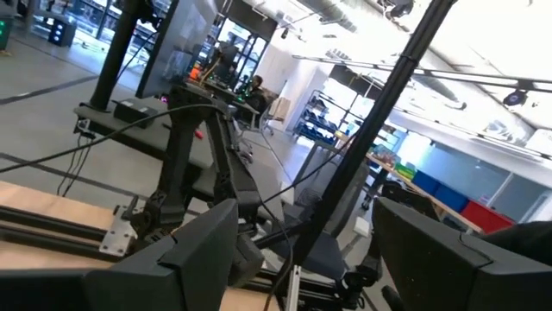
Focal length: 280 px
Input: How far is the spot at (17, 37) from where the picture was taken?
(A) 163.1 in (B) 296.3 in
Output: (A) 163.1 in
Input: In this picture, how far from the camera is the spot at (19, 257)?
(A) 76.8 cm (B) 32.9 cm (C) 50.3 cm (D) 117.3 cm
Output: (C) 50.3 cm
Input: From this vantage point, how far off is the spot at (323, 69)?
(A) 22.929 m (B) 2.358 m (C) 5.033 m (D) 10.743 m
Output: (C) 5.033 m
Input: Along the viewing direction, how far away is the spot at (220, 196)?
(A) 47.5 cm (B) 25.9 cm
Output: (A) 47.5 cm
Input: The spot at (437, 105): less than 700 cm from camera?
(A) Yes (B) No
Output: (A) Yes
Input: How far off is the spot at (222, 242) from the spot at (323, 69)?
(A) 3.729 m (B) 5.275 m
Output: (B) 5.275 m
